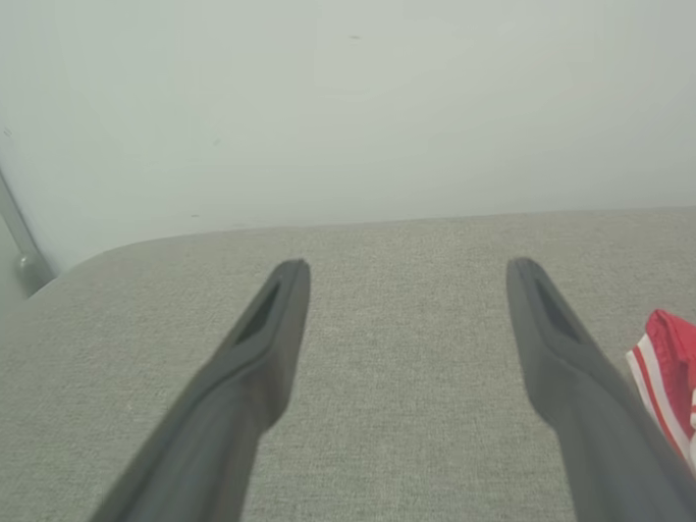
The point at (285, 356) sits 9.0 centimetres from the camera.
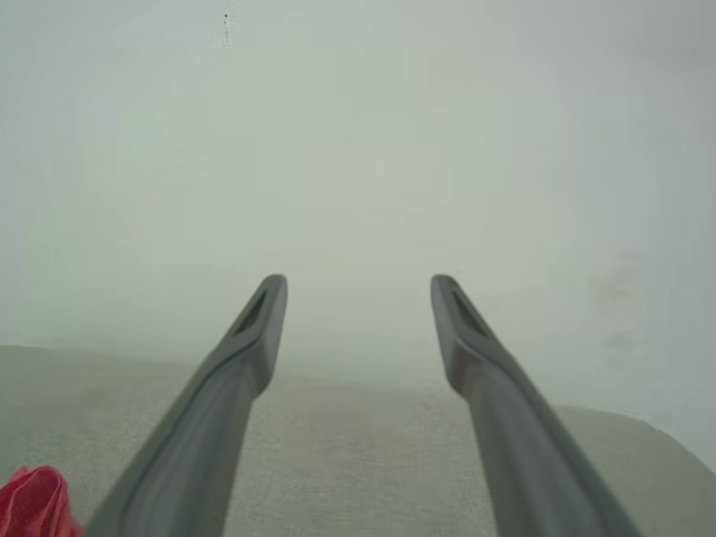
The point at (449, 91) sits 54.9 centimetres from the camera.
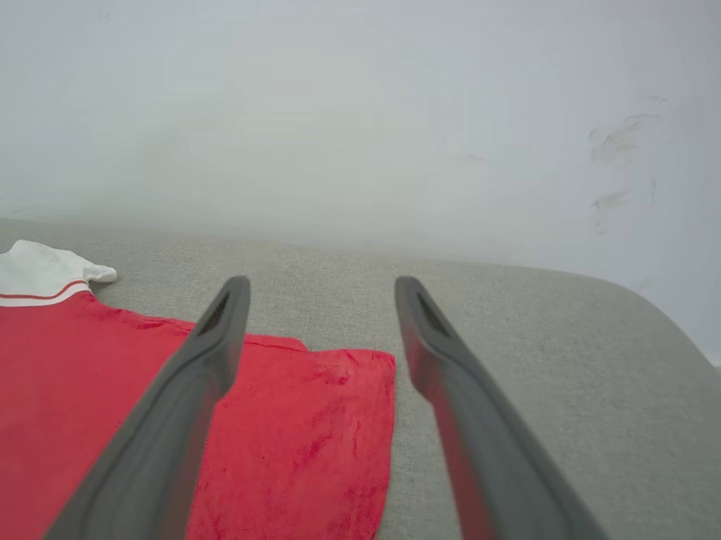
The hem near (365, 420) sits 25.0 centimetres from the camera.
